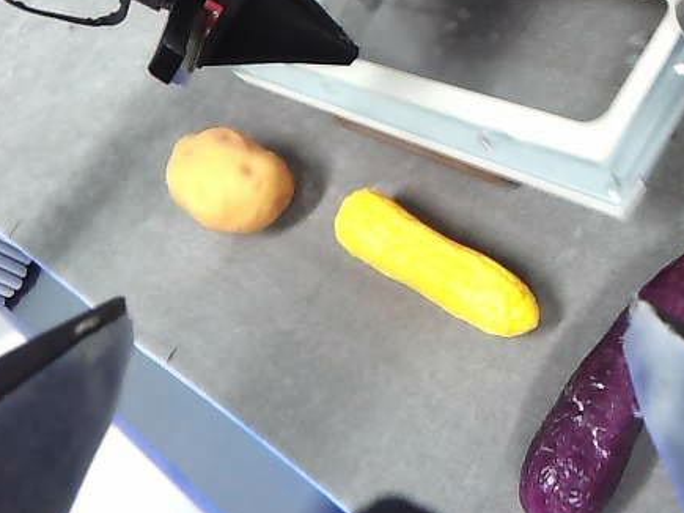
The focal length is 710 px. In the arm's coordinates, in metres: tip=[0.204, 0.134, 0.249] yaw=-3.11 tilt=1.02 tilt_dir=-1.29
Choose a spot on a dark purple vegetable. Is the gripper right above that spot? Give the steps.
Dark purple vegetable: at (581, 447)
Spot straight below the gripper: (558, 508)
Offset right in the image ≈ 0.014 m
Offset up in the image ≈ 0.022 m
Image right, in the arm's axes = (cos(yaw), sin(yaw)) = (cos(-3.11), sin(-3.11)) = (-1.000, -0.032)
Image up, in the arm's axes = (-sin(yaw), cos(yaw)) = (0.032, -1.000)
Move = offset right × image right + offset up × image up = 0.014 × (-1.000, -0.032) + 0.022 × (0.032, -1.000) = (-0.013, -0.022) m
Target = tip + move = (0.204, 0.134) + (-0.013, -0.022) = (0.191, 0.112) m
Distance to move = √((-0.013)² + (-0.022)²) = 0.026 m
Lined up (within 0.02 m)? 0.026 ≥ 0.02, so no
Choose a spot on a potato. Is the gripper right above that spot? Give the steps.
Potato: at (231, 181)
Spot straight below the gripper: (558, 508)
Offset right in the image ≈ -0.170 m
Offset up in the image ≈ 0.188 m
Image right, in the arm's axes = (cos(yaw), sin(yaw)) = (cos(-3.11), sin(-3.11)) = (-1.000, -0.032)
Image up, in the arm's axes = (-sin(yaw), cos(yaw)) = (0.032, -1.000)
Move = offset right × image right + offset up × image up = -0.170 × (-1.000, -0.032) + 0.188 × (0.032, -1.000) = (0.176, -0.183) m
Target = tip + move = (0.204, 0.134) + (0.176, -0.183) = (0.380, -0.049) m
Distance to move = √(0.176² + (-0.183)²) = 0.254 m
Lined up (within 0.02 m)? 0.254 ≥ 0.02, so no
